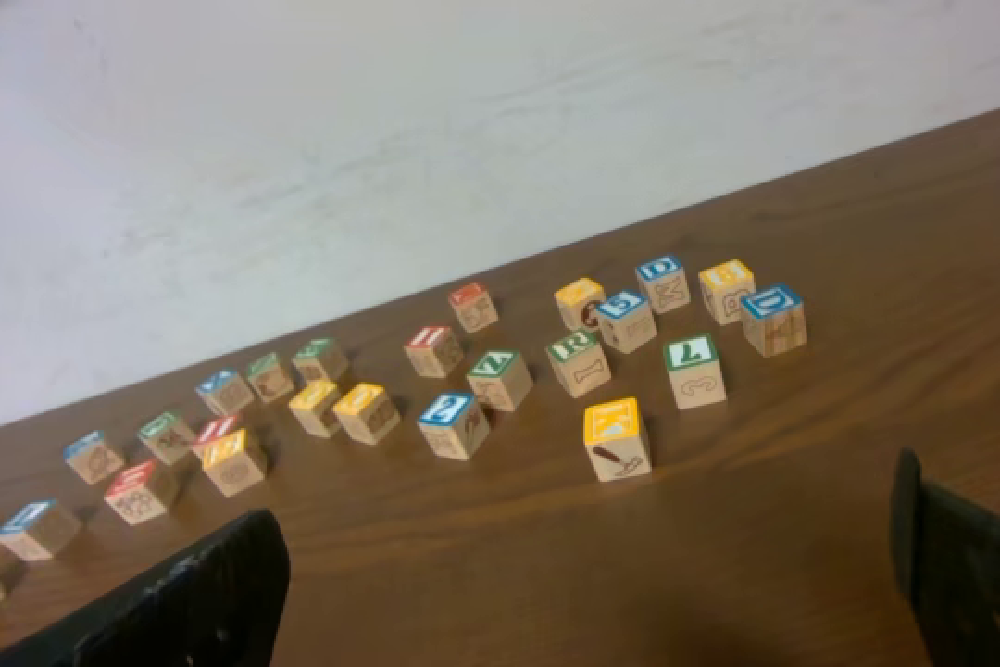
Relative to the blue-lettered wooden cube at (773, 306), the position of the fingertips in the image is lower.
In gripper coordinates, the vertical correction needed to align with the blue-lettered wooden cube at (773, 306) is 6.9 cm down.
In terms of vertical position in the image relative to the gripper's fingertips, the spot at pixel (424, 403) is further up.
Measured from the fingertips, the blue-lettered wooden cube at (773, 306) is 30.7 cm away.
